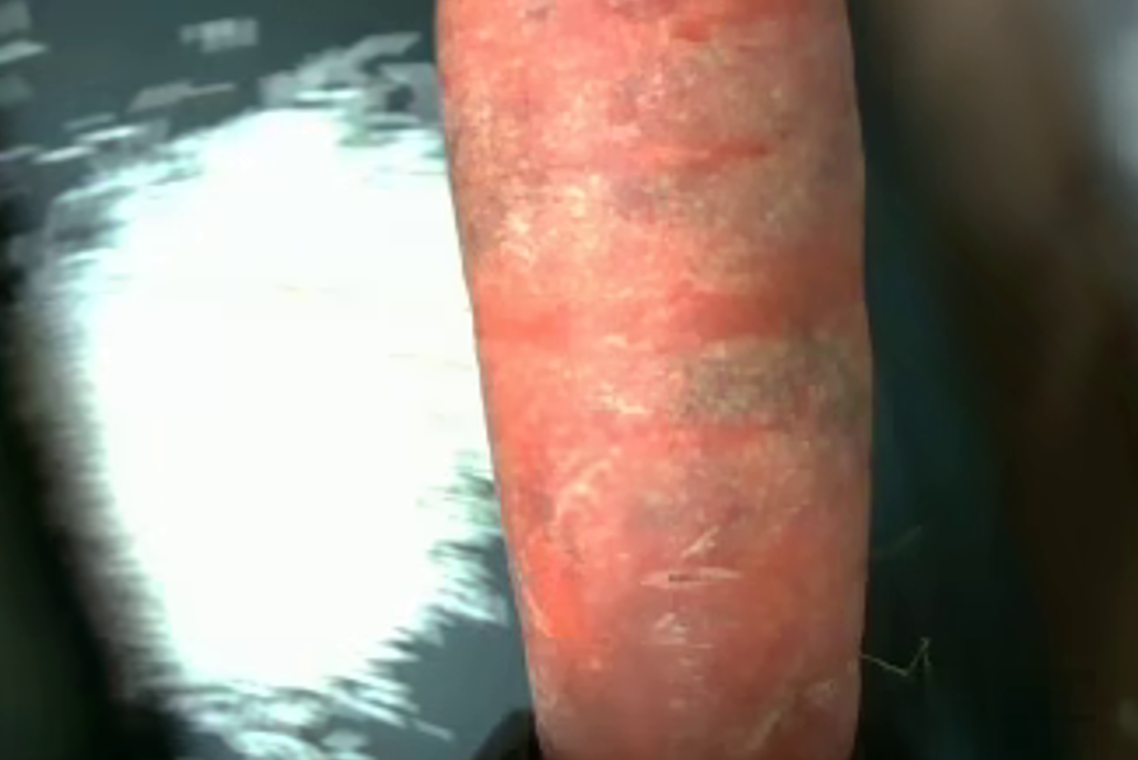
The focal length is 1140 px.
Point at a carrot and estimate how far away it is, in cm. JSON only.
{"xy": [642, 15], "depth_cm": 6.9}
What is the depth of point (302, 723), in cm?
23.8
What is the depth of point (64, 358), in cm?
23.5
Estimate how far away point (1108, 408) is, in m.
0.25
